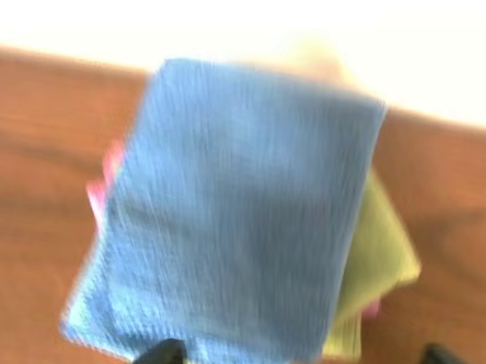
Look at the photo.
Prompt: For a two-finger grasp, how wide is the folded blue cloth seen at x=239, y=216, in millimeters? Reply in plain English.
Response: The span of the folded blue cloth seen at x=239, y=216 from edge to edge is 115 mm.

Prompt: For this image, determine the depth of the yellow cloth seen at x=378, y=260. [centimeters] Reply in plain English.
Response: In this image, the depth of the yellow cloth seen at x=378, y=260 is roughly 22.2 cm.

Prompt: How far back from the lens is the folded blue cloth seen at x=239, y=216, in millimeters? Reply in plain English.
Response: The depth of the folded blue cloth seen at x=239, y=216 is 202 mm.

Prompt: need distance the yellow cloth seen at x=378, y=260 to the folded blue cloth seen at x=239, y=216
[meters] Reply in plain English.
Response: A string stretched from the yellow cloth seen at x=378, y=260 to the folded blue cloth seen at x=239, y=216 would measure 0.078 m.

